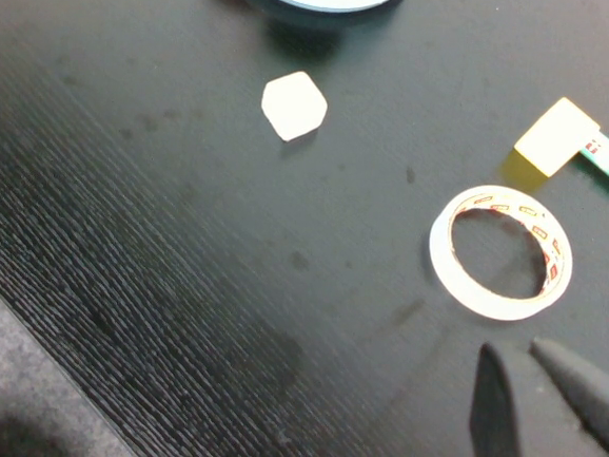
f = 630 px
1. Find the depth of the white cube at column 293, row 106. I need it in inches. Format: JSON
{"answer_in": 17.9}
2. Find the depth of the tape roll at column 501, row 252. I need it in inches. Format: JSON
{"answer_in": 17.7}
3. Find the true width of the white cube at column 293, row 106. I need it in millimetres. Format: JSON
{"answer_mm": 43}
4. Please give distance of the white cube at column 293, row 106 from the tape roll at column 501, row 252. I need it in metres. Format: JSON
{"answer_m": 0.179}
